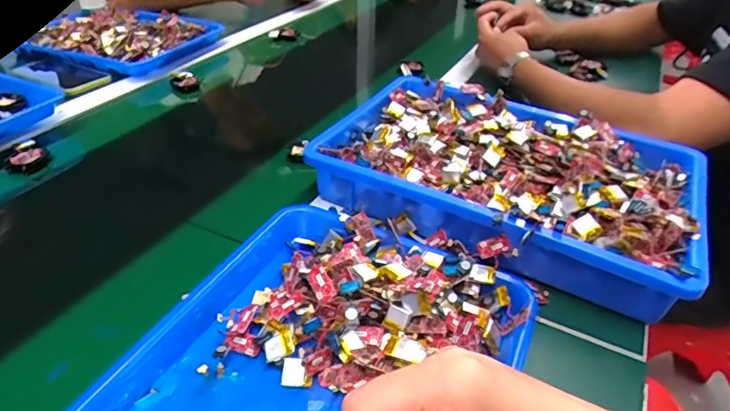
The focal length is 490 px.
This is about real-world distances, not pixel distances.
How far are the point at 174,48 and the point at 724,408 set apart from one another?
53.19 inches

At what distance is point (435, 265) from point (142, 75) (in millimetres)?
603

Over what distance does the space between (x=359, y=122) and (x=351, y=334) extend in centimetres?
30.0

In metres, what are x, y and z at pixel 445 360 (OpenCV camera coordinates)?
(0.031, 0.061, 0.191)

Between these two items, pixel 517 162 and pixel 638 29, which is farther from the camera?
pixel 638 29

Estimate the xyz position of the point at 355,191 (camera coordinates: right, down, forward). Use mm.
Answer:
(-10, -14, 498)

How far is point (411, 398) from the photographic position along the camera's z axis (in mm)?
187

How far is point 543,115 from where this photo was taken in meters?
0.58

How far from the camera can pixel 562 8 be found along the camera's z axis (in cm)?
118.4

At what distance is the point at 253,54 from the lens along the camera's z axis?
106.8cm

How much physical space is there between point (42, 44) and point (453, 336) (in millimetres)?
840

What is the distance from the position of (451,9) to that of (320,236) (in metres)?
2.56

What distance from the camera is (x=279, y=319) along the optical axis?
14.95 inches

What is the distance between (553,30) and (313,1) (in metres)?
0.54

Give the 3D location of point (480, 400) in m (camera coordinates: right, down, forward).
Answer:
(0.043, 0.074, 0.184)

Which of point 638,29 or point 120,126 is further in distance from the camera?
point 638,29

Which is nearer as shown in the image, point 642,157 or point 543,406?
point 543,406

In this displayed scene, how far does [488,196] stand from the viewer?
0.48 m

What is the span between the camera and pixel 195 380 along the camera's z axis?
351 millimetres

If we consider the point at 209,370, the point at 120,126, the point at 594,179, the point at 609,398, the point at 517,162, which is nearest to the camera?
the point at 209,370

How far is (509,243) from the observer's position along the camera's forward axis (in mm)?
427

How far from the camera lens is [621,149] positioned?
0.53 m

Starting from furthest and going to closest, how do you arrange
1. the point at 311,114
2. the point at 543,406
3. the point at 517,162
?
the point at 311,114 → the point at 517,162 → the point at 543,406
